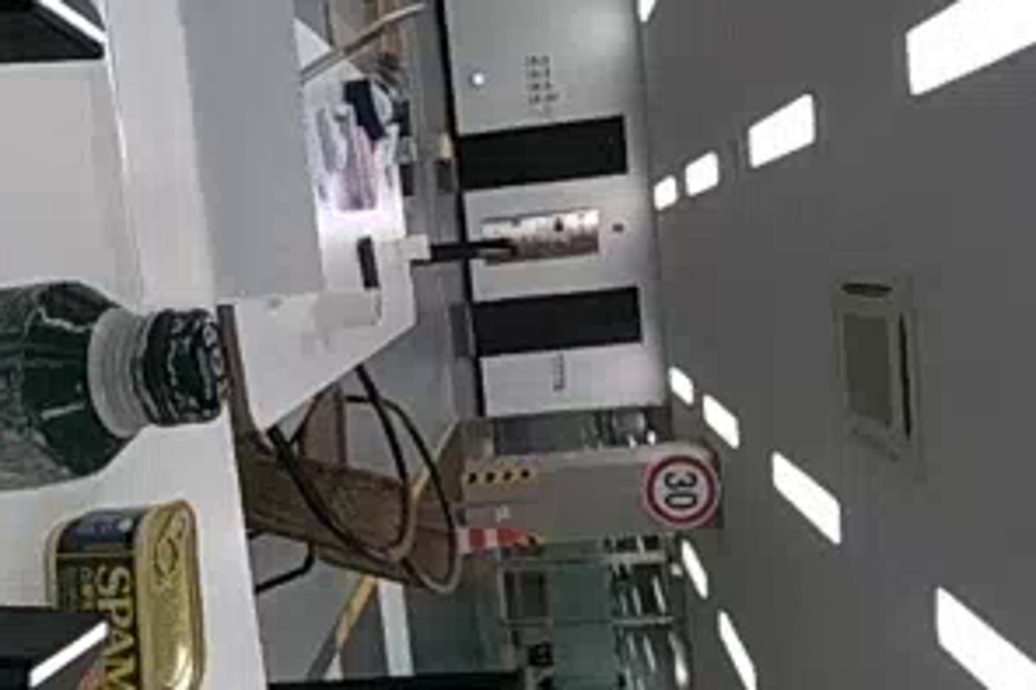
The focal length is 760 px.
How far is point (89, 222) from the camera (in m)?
0.295
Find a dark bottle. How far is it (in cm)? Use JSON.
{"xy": [8, 383], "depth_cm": 22.4}
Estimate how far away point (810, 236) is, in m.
4.645
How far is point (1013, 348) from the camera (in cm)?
267.8
